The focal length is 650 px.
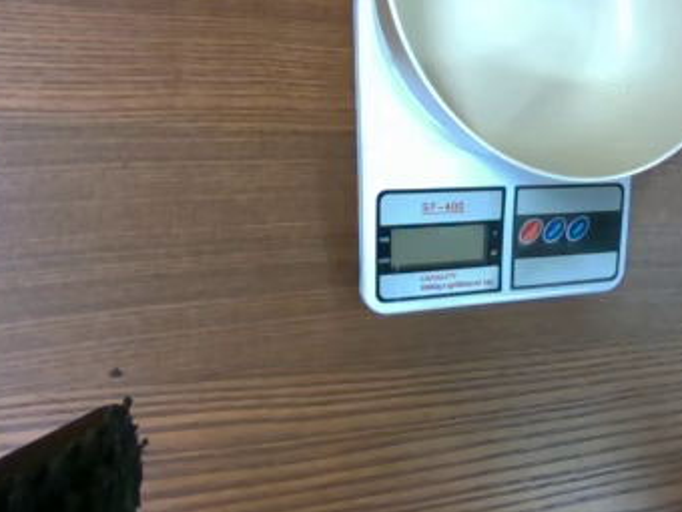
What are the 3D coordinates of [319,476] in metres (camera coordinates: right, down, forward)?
(-0.009, 0.112, 0.344)

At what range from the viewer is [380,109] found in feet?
0.994

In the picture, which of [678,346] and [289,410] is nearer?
[289,410]

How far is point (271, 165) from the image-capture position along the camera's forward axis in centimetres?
32.1

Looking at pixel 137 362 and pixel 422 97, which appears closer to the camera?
pixel 422 97

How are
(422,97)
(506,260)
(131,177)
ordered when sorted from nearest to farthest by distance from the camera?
1. (422,97)
2. (131,177)
3. (506,260)

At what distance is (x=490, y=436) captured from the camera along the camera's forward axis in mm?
361

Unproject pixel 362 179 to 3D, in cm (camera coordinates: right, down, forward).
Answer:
(1.1, -3.6, 30.9)

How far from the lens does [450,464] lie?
0.358 m

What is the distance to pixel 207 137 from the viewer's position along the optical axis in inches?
12.35

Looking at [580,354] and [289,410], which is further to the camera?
[580,354]

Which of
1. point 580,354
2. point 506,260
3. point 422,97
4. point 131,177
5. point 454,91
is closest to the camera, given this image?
point 422,97

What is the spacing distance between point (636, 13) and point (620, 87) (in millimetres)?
40

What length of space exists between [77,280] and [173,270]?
39 millimetres

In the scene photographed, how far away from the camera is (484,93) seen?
11.50 inches

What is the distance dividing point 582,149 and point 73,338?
0.783 ft

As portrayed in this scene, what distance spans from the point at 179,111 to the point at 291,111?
0.165 feet

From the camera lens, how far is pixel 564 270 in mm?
339

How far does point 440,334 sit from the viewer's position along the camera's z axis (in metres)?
0.348

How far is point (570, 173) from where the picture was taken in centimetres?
24.5

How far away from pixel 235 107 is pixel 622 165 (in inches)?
7.01

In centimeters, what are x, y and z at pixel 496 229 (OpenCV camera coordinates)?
(8.0, -1.3, 32.6)

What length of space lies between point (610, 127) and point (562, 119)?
0.024 metres
